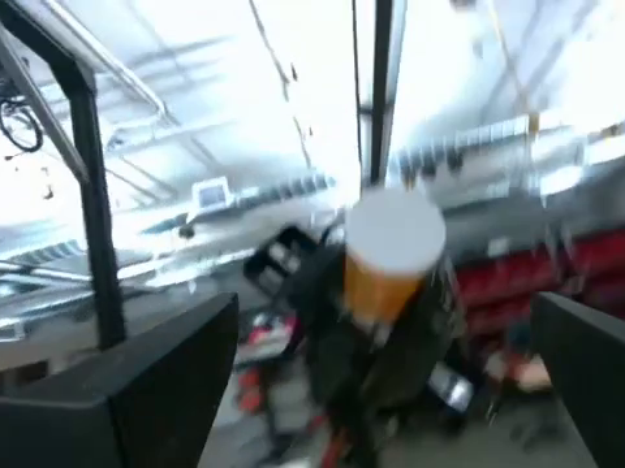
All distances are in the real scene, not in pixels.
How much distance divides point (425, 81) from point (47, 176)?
303.8 centimetres

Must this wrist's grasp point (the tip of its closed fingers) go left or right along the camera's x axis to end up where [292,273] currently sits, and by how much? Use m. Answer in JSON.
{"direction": "left", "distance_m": 0.032}

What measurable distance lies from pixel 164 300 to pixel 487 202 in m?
4.09

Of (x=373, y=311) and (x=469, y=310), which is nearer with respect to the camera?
(x=373, y=311)

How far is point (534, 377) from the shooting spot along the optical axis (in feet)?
7.39

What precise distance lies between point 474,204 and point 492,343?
62.70 inches

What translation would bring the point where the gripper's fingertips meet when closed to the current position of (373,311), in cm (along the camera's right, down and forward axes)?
(1.6, 2.5, 12.9)

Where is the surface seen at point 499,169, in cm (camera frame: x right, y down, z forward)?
(205.4, -70.7, 446.2)

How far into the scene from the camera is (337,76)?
3.24 meters

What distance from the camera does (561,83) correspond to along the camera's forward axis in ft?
11.57

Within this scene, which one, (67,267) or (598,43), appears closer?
(598,43)

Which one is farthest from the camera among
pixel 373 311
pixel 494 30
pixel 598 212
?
pixel 598 212

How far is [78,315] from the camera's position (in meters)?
5.32

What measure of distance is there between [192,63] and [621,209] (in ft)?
14.00

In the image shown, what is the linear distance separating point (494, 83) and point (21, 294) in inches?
207.63

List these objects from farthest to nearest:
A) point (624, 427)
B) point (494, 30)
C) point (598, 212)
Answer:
point (598, 212)
point (494, 30)
point (624, 427)

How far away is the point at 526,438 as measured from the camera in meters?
3.32

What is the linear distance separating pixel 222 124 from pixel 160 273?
2335 mm

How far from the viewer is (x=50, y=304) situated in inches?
201.60

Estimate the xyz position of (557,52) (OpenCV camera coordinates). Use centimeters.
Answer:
(193.6, -143.3, 315.6)

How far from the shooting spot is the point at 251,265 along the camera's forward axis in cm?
32.0

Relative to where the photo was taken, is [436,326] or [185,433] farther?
[436,326]

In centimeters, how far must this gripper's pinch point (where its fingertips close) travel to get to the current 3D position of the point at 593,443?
5.3

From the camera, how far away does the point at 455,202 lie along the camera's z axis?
4.75 meters

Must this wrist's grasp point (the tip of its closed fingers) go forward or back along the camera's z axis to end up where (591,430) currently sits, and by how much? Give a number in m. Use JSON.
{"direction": "back", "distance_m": 0.028}

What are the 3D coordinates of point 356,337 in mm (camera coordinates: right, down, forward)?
(31, 71, 288)

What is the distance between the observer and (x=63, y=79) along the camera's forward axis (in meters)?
0.79
